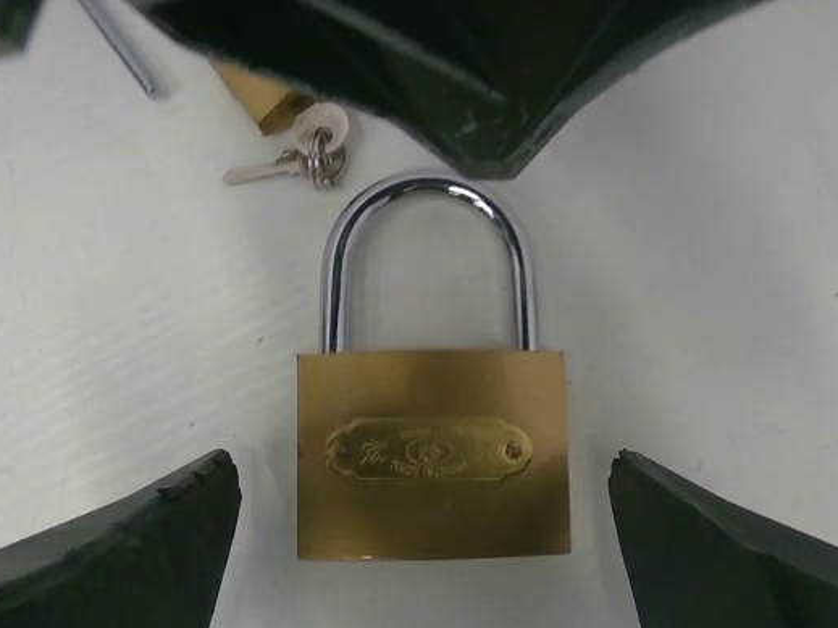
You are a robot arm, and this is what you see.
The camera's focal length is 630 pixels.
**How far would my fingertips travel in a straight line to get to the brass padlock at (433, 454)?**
I'd put it at 0.4 cm.

